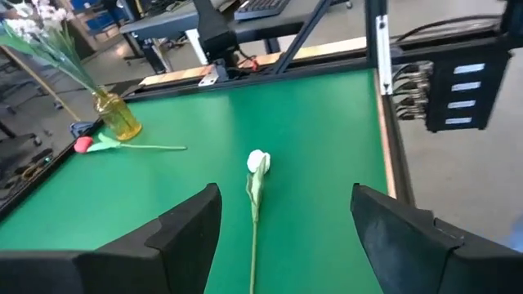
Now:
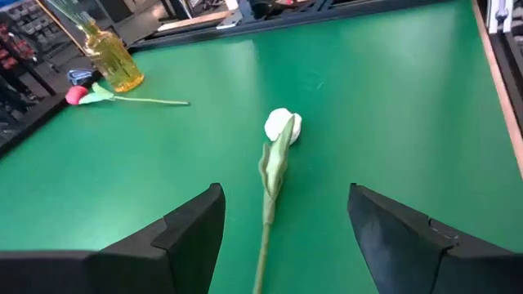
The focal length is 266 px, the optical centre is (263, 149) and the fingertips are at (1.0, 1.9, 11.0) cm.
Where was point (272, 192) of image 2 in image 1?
[256, 203]
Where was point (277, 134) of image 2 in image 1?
[255, 168]
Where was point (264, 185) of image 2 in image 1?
[251, 200]
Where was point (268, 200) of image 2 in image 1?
[255, 208]
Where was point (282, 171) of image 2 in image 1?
[261, 190]
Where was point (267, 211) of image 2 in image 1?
[255, 214]
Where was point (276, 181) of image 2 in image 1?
[258, 196]
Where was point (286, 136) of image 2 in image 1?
[261, 169]
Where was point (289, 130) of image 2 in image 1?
[263, 164]
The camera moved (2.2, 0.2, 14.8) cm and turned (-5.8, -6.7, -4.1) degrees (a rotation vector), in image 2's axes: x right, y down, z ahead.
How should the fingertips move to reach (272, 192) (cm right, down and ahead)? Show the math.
Match in image 1: (256, 203)
Lens distortion: small
Without the rotation = (256, 203) rotated by (5.8, 6.7, 4.1) degrees = (284, 176)
Shift in y = 176 - 192 = -16 px
Pixels from centre = 176 - 149 = 27 px
Depth = (focal length * move down - pixels from centre * move ahead) / shift = (266 * 0.2 - 27 * 14.8) / (-16) = (53.2 - 399.6) / (-16) = -346.4 / (-16) = 21.6 cm
Right of the camera = (x - centre x) * depth / focal length = (272 - 263) * 21.6 / 266 = 0.7 cm
Down from the camera = (y - centre y) * depth / focal length = (192 - 149) * 21.6 / 266 = 3.5 cm
Offset = (right, down, depth) - fingertips = (0.7, 3.5, 21.6) - (1.0, 1.9, 11.0) = (-0.3, 1.6, 10.6) cm
Between the fingers? no
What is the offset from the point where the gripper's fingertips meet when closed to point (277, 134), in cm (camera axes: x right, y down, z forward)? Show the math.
Match in image 1: (255, 168)
Lens distortion: small, but the parallax is too slight for a reliable depth
Depth: about 26.1 cm
Right of the camera = (x - centre x) * depth / focal length = (277 - 263) * 26.1 / 266 = 1.4 cm
Down from the camera = (y - centre y) * depth / focal length = (134 - 149) * 26.1 / 266 = -1.5 cm
Offset = (right, down, depth) - fingertips = (1.4, -1.5, 26.1) - (1.0, 1.9, 11.0) = (0.4, -3.4, 15.1) cm
Between the fingers? no
